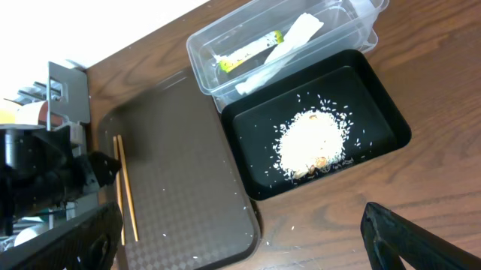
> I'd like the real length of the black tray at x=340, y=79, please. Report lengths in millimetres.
280 millimetres
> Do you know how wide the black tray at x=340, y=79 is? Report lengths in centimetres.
19.1 centimetres
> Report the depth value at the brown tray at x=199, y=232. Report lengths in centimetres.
45.6 centimetres
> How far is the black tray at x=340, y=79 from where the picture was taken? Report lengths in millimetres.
445 millimetres
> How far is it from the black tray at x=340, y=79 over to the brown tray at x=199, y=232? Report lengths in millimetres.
385 millimetres
